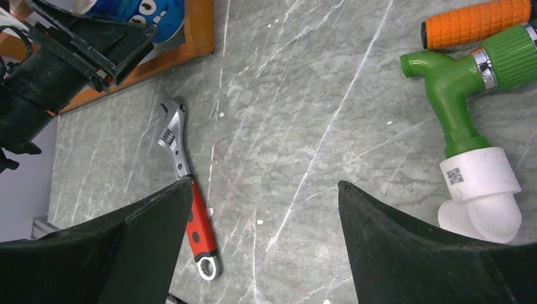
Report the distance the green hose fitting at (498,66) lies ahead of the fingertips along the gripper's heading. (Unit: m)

0.076 m

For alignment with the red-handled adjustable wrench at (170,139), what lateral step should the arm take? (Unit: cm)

Left 14.0 cm

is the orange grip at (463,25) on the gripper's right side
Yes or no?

Yes

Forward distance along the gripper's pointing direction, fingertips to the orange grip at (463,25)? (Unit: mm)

115 mm

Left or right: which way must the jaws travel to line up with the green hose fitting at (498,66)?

Right

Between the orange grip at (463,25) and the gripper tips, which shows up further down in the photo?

The gripper tips

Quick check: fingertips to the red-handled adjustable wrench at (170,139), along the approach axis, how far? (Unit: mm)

179 mm

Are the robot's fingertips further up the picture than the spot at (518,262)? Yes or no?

Yes

